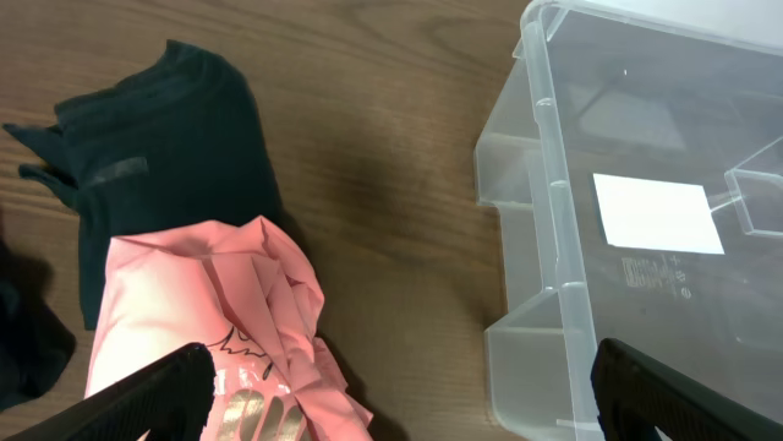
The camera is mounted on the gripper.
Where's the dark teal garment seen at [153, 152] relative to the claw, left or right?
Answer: I'd say left.
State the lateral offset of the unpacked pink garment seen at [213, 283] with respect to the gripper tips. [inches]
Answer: For the unpacked pink garment seen at [213, 283]: 3.8 inches left.
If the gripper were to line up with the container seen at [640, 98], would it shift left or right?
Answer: The answer is right.
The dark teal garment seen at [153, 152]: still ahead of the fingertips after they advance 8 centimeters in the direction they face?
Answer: Yep
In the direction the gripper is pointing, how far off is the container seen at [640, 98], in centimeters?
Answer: Around 25.6 centimeters to go.
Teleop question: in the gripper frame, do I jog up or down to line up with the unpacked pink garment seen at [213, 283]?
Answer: For pointing at the unpacked pink garment seen at [213, 283], the required vertical shift in the gripper's frame is down.
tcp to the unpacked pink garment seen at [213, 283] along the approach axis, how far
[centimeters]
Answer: 10.4 centimeters or so.
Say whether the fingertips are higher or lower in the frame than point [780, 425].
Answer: The fingertips are higher in the frame.
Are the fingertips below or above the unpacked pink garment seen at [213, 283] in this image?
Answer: In the image, the fingertips are below the unpacked pink garment seen at [213, 283].
